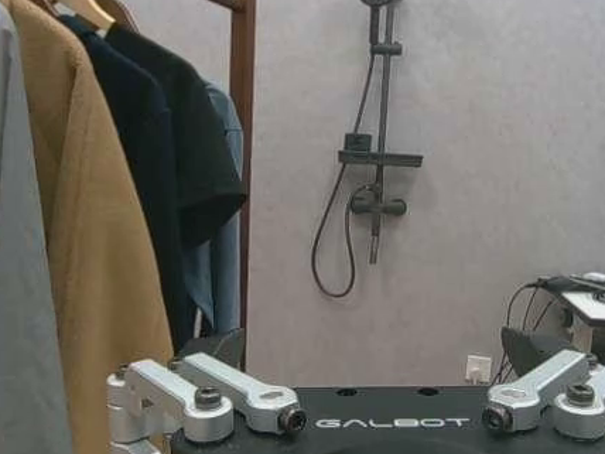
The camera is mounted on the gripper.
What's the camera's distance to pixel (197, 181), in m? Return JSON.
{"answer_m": 0.67}
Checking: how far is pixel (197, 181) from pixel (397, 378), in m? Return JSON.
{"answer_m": 1.54}
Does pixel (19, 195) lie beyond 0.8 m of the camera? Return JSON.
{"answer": false}
